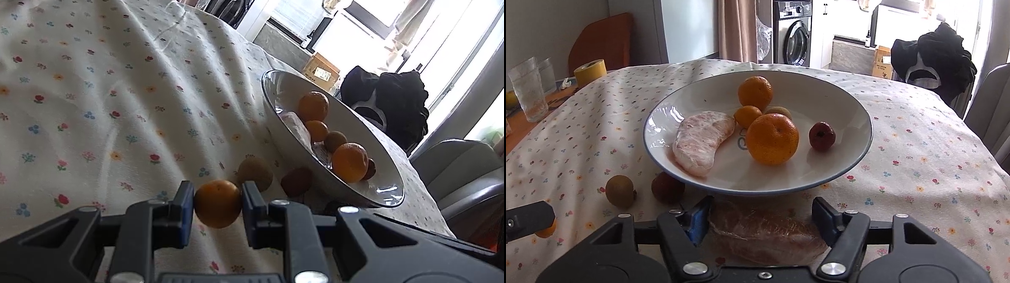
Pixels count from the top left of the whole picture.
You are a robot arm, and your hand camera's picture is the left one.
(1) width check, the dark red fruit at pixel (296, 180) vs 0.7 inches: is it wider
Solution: yes
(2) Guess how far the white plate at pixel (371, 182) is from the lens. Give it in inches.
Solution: ~13.0 inches
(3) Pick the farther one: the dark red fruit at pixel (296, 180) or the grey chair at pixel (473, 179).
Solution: the grey chair
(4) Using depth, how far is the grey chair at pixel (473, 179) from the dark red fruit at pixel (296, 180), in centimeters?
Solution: ~101.1 centimeters
